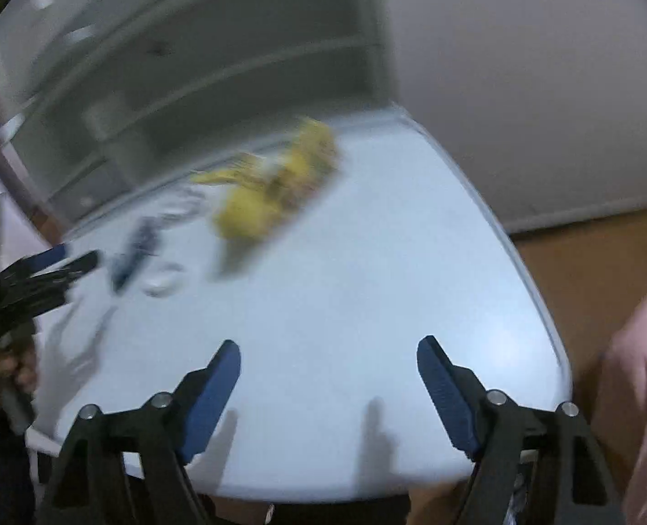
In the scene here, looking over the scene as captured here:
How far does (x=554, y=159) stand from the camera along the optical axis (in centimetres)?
62.0

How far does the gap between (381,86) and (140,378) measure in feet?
1.614

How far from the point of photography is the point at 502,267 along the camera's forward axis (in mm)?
183

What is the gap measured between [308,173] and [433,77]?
0.481 metres

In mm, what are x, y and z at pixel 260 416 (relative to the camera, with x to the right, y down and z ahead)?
(-41, 98, 156)

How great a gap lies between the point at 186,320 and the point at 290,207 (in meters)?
0.135

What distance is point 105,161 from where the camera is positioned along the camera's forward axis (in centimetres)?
37.9

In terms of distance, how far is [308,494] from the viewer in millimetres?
120

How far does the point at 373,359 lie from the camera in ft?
0.545

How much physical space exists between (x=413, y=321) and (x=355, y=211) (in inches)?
4.68

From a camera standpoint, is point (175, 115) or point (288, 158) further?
point (175, 115)

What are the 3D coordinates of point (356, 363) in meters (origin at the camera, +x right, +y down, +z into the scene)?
(0.020, 0.064, 0.167)

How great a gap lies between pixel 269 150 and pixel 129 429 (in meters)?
0.382

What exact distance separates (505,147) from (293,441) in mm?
825

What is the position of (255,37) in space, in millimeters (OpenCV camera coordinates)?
(-124, -405, 369)

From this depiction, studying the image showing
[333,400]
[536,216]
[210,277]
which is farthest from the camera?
[536,216]

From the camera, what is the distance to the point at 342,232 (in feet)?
0.782

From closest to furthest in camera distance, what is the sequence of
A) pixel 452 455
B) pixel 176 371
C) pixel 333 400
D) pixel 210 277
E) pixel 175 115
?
pixel 452 455
pixel 333 400
pixel 176 371
pixel 210 277
pixel 175 115

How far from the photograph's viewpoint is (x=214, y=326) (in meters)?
0.206

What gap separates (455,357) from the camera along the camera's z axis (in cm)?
15.4

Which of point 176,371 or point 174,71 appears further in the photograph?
point 174,71

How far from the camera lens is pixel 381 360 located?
0.540 feet

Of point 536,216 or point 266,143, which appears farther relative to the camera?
point 536,216
